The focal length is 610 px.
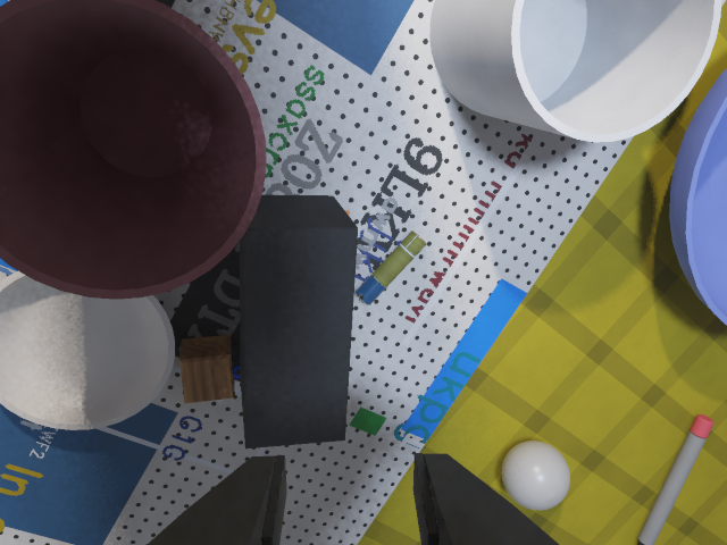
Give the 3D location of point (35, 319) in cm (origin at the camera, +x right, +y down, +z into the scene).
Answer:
(-15.3, 2.2, 28.5)

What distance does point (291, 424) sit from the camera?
27.1cm

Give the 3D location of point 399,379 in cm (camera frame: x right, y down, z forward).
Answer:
(2.0, 6.1, 34.6)

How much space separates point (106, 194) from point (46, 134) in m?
0.030

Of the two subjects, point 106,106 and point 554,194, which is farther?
point 554,194

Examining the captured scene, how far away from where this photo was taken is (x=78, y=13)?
0.172 m

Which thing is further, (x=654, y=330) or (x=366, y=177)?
(x=654, y=330)

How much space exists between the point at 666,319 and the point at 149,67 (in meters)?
0.322

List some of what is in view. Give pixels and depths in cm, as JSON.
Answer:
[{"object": "cup", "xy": [122, 147], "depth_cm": 26.7}, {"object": "mug", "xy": [574, 60], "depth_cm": 29.9}, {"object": "battery", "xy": [390, 268], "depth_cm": 30.9}, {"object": "pen", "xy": [675, 479], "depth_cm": 41.2}, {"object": "bowl", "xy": [80, 354], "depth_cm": 29.5}, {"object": "ball", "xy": [535, 475], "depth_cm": 34.9}]

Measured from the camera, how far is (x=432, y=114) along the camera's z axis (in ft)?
0.974

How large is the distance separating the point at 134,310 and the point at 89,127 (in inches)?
3.41

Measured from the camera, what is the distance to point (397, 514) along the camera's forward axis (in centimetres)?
38.0

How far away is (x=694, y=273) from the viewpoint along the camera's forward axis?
0.300 m

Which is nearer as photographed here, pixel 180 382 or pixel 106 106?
pixel 106 106

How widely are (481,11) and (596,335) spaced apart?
216 millimetres

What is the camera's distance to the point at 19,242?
0.179 metres

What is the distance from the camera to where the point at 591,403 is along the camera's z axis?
384 mm

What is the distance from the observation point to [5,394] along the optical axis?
0.280 m
